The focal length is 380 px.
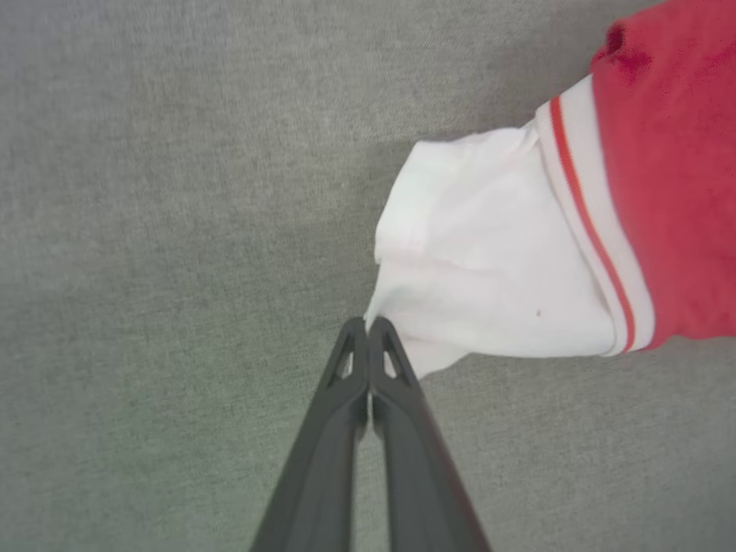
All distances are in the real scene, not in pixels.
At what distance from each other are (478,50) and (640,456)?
203mm

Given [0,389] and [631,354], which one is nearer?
[0,389]

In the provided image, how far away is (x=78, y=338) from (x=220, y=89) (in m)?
0.11

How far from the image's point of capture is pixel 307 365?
151 mm

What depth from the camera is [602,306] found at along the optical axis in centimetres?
14.6

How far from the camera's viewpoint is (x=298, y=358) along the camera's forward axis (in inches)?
5.94

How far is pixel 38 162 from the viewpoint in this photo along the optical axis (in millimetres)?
141

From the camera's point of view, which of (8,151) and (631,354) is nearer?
(8,151)

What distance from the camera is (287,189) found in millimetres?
150

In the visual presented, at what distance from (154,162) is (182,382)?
0.282 feet

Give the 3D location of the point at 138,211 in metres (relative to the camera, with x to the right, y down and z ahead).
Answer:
(-0.089, -0.025, 0.144)

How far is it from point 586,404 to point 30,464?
230mm

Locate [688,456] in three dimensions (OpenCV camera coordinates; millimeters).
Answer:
(159, 90, 180)

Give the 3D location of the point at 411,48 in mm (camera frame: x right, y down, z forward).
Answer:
(18, -98, 157)

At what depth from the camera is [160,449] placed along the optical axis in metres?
0.15

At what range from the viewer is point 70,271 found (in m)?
0.14

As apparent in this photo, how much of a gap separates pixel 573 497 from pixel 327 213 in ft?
0.56

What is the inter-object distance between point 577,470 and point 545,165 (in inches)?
5.41

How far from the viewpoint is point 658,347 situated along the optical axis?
0.562 ft

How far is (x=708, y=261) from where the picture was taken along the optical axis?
0.506ft
